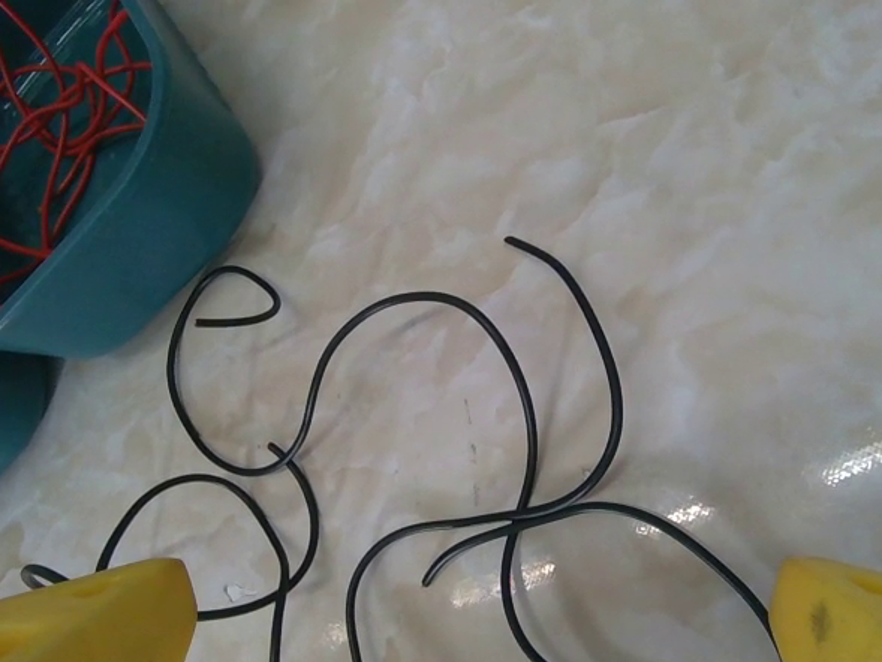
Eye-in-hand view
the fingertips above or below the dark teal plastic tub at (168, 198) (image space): below
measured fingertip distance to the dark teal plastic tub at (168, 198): 20.5 centimetres
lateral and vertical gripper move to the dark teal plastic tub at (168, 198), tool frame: 12.0 centimetres left, 3.2 centimetres up
